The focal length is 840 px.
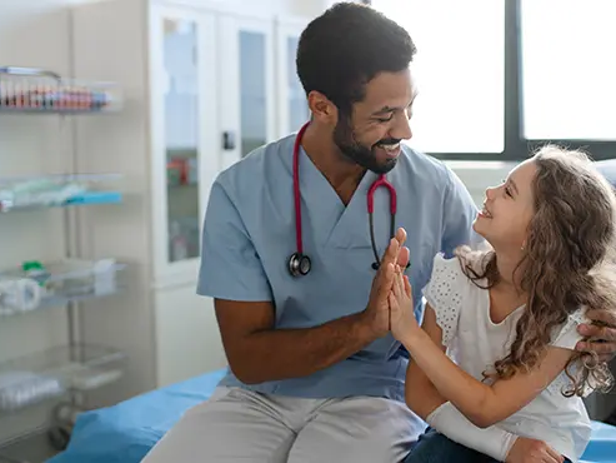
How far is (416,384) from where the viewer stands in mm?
1463

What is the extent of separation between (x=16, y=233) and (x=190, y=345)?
0.78m

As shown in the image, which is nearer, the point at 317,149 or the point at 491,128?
the point at 317,149

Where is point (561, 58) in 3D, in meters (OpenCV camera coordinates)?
(1.17, -0.80, 3.87)

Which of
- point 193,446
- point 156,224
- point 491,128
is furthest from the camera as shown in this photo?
point 491,128

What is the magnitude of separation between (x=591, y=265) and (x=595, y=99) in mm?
2631

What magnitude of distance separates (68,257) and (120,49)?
2.65 ft

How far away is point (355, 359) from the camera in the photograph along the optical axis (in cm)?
163

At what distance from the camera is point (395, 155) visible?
1571mm

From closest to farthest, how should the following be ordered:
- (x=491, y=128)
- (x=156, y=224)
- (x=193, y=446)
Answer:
(x=193, y=446)
(x=156, y=224)
(x=491, y=128)

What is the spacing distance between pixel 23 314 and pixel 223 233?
168cm

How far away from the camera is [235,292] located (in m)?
1.61

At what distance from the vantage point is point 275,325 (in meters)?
1.66

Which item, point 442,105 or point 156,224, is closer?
point 156,224

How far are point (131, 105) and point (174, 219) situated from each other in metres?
0.46

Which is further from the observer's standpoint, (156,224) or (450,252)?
(156,224)

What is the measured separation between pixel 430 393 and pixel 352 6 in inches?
28.4

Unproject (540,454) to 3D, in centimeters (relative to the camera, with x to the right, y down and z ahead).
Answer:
(37, 36, 134)

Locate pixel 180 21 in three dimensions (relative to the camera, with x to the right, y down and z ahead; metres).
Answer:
(-0.48, -0.78, 3.14)

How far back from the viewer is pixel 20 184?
2766 millimetres

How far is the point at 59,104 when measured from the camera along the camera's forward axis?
279cm

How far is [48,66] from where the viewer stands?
3063 millimetres

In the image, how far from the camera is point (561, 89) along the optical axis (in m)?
3.90
